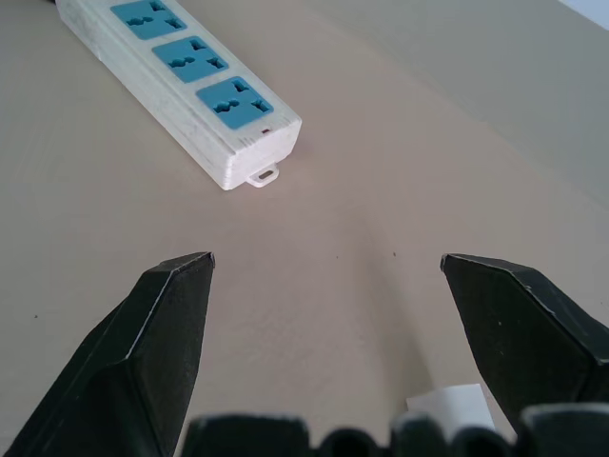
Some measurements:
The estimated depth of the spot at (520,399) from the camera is 7.2cm.
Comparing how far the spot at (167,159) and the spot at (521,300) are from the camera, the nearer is the spot at (521,300).
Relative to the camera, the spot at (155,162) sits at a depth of 22.5cm.
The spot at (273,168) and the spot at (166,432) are 19.6cm apart.
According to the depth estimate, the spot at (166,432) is 6.8cm from the camera.
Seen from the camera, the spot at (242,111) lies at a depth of 22.0cm.
